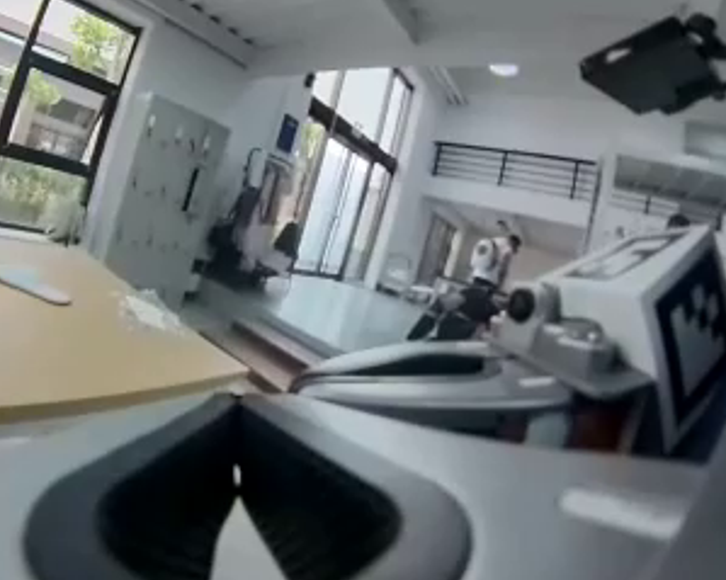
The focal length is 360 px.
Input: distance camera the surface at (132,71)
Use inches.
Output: I'd estimate 90.7 in.
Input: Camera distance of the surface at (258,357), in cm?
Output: About 257.4 cm from the camera.
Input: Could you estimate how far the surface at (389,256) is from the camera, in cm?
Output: Looks like 596.0 cm.
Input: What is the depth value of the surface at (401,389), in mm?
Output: Maybe 151 mm.
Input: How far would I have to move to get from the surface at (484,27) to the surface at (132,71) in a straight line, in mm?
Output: roughly 2838 mm
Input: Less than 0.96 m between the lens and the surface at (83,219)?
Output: No.
